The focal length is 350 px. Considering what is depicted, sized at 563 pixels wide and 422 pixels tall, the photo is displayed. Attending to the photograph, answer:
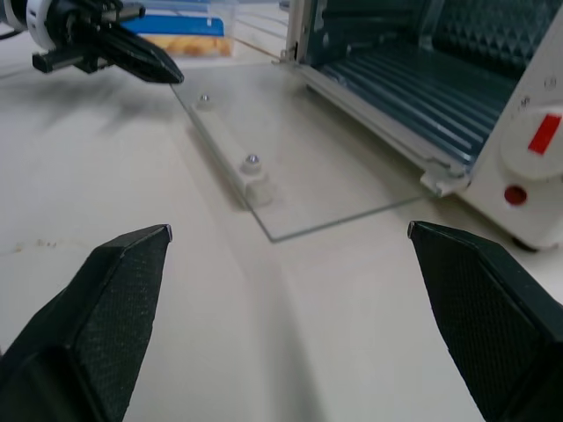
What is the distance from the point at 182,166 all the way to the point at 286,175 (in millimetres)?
83

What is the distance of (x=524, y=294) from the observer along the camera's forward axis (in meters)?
0.06

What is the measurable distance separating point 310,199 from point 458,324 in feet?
0.60

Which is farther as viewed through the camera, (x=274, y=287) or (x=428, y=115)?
(x=428, y=115)

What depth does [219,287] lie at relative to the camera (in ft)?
0.63

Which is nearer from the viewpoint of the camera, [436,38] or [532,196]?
[532,196]

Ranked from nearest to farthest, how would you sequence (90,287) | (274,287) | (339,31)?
(90,287)
(274,287)
(339,31)

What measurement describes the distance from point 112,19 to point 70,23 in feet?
0.12

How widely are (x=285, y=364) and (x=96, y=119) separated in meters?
0.28

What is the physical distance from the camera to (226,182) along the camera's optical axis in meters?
0.26

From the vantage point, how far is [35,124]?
30.4cm

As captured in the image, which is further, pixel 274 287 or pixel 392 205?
pixel 392 205

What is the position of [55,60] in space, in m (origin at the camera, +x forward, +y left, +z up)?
(0.280, 0.180, 0.122)

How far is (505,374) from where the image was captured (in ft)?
0.21

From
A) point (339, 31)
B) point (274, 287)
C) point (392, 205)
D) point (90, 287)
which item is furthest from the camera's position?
point (339, 31)

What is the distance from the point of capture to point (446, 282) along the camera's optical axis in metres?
0.08

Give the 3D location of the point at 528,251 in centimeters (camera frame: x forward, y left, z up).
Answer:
(23.2, -17.0, -2.8)

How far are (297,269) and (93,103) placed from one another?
281 mm

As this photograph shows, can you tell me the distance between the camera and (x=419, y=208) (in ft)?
0.83

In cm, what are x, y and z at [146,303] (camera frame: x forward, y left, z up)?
(8.4, 3.2, -2.3)

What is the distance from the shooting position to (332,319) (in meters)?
0.18

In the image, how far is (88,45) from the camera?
309 mm

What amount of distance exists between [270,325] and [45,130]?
266mm
